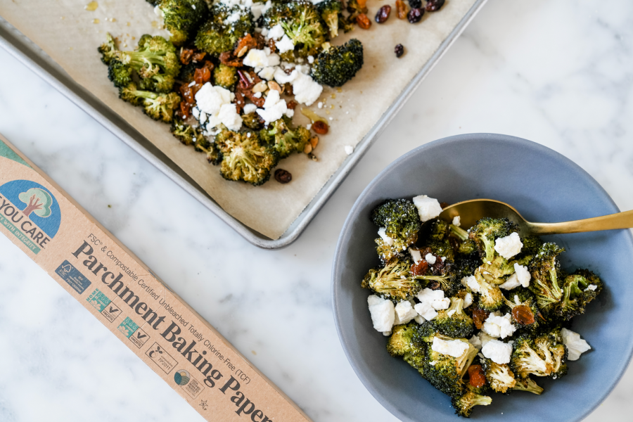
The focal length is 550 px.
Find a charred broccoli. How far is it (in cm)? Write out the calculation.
Location: (152, 62)
Edges: (117, 51), (174, 81)
Apparent span = √((174 − 117)² + (81 − 51)²) = 64 px
Real span ≈ 5.0 cm
Depth = focal length × real span ÷ apparent span = 550 × 5.0 ÷ 64 = 43.0 cm
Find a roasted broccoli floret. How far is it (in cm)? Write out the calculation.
Location: (546, 276)
Edges: (546, 311), (548, 243)
Apparent span = √((548 − 546)² + (311 − 243)²) = 68 px
Real span ≈ 4.5 cm
Depth = focal length × real span ÷ apparent span = 550 × 4.5 ÷ 68 = 36.4 cm
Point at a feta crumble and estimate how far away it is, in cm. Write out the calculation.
Location: (449, 347)
Edges: (431, 345), (468, 349)
Apparent span = √((468 − 431)² + (349 − 345)²) = 37 px
Real span ≈ 2.4 cm
Depth = focal length × real span ÷ apparent span = 550 × 2.4 ÷ 37 = 35.7 cm
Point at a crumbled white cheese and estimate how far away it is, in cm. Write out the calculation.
Location: (381, 313)
Edges: (374, 295), (388, 330)
Apparent span = √((388 − 374)² + (330 − 295)²) = 38 px
Real span ≈ 2.6 cm
Depth = focal length × real span ÷ apparent span = 550 × 2.6 ÷ 38 = 37.6 cm
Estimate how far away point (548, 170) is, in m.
0.364
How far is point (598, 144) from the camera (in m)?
0.439
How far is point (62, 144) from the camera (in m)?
0.454
